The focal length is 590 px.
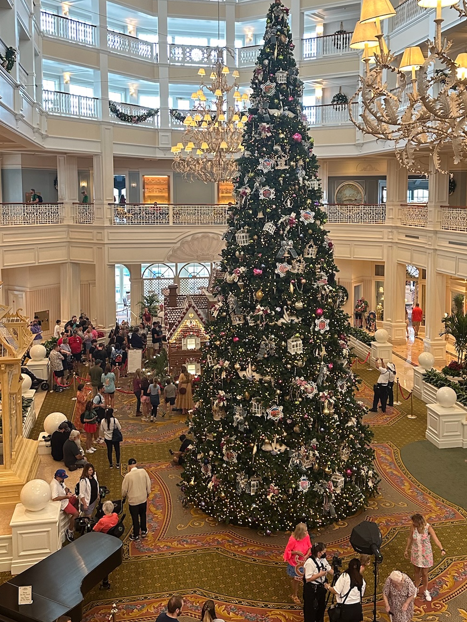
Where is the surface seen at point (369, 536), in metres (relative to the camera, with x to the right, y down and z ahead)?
(1.63, 2.67, 7.24)

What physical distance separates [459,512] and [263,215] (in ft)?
18.0

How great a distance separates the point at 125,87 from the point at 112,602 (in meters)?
22.8

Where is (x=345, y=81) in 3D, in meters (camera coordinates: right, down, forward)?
(4.59, -9.45, 23.26)

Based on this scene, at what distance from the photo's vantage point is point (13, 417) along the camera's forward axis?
9957 mm

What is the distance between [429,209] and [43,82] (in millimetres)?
15022

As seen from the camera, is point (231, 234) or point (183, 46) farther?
point (183, 46)

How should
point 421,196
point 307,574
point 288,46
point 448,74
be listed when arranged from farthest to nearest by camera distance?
point 421,196, point 288,46, point 307,574, point 448,74

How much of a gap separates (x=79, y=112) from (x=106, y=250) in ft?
16.2

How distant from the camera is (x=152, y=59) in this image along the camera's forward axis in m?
23.0

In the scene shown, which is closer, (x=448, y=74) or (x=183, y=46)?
(x=448, y=74)

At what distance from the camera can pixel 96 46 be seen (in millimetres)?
20883

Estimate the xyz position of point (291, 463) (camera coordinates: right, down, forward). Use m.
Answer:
(0.83, 2.12, 8.57)

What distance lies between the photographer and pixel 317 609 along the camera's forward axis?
22.0 ft

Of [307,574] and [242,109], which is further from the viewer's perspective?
[242,109]

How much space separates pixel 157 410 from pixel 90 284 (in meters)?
10.4

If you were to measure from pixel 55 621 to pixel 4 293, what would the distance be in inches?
675

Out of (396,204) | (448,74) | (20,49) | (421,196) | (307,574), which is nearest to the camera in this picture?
(448,74)

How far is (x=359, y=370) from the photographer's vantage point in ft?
57.8

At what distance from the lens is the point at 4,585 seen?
22.0ft

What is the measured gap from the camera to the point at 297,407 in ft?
28.2

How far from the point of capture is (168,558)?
8317 mm

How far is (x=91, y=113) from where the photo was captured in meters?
21.1
